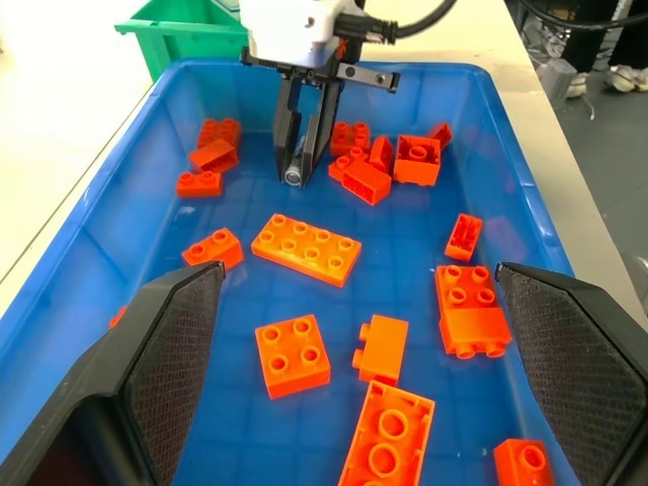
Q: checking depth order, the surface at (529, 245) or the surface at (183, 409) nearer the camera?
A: surface at (183, 409)
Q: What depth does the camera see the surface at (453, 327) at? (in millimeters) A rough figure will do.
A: 201
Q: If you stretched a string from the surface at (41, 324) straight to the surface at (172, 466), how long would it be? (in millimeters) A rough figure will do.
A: 135
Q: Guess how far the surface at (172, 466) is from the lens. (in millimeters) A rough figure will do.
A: 68
